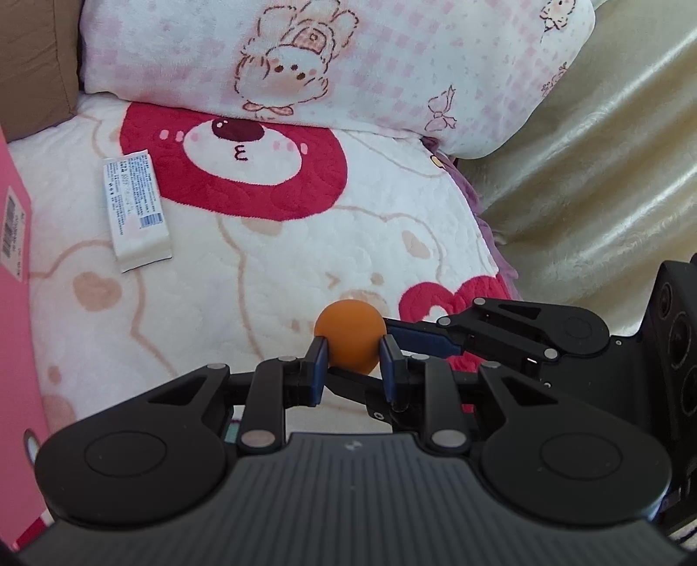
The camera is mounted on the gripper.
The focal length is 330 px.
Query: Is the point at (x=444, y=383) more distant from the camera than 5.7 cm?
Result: Yes
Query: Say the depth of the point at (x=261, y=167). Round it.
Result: 27 cm
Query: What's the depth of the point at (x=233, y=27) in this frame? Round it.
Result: 19 cm
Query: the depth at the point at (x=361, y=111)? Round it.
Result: 34 cm
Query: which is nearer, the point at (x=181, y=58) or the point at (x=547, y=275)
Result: The point at (x=181, y=58)
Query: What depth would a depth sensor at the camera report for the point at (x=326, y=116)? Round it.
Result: 32 cm
